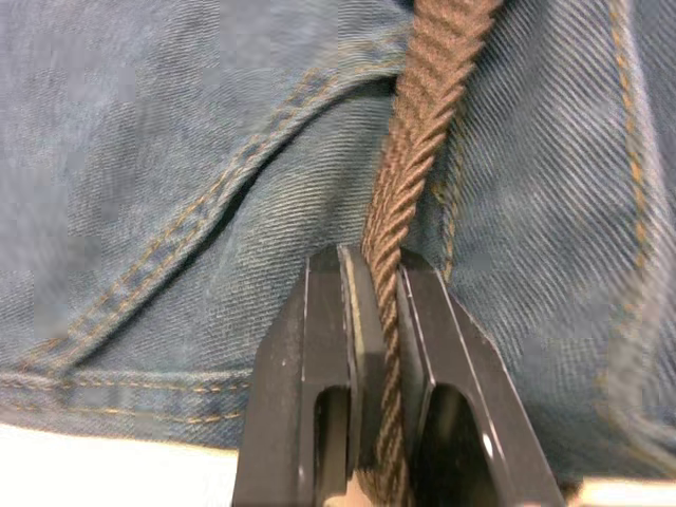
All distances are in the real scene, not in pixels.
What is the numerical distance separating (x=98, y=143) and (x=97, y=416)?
7.1 centimetres

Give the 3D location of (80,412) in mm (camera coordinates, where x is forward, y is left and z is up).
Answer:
(99, 61, -39)

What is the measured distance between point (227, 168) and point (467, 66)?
0.198 ft

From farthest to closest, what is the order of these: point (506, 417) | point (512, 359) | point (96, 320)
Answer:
point (96, 320)
point (512, 359)
point (506, 417)

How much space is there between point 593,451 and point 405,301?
0.130ft

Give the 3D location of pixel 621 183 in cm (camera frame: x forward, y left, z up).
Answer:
(7.1, -5.0, 1.2)

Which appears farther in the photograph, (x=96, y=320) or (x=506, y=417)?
(x=96, y=320)

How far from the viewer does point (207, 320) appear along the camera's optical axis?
0.093 metres

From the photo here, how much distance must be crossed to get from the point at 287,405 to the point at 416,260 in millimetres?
40

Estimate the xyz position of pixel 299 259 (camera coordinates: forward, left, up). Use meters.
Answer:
(0.096, 0.009, -0.002)

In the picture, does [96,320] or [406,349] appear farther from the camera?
[96,320]

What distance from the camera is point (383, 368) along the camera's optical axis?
0.212ft

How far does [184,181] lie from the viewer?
0.354ft

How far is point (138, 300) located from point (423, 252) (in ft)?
0.229

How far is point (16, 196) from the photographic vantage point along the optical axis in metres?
0.117

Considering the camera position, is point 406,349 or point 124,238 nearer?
point 406,349

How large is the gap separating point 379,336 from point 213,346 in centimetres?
4.3

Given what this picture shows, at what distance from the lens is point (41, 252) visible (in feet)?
0.366

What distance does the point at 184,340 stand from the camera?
95 millimetres

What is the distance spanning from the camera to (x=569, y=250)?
76 millimetres

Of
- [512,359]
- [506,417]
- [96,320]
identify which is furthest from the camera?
[96,320]

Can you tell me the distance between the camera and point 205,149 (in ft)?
0.355

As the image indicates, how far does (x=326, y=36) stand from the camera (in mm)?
105
